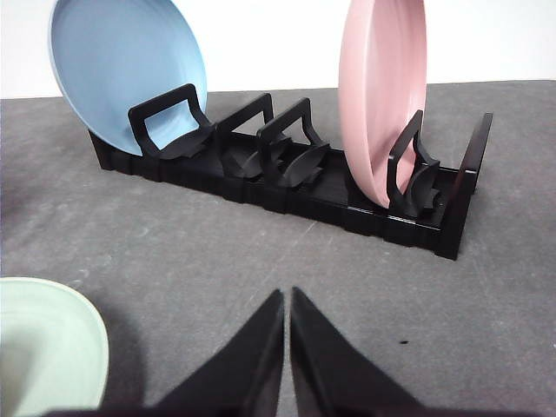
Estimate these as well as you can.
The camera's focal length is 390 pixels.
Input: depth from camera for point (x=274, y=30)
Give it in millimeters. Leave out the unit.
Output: 654
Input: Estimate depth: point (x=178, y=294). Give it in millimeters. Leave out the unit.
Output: 294
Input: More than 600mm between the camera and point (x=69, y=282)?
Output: Nope
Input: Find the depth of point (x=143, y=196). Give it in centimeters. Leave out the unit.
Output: 41.5
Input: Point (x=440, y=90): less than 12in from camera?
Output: Nope
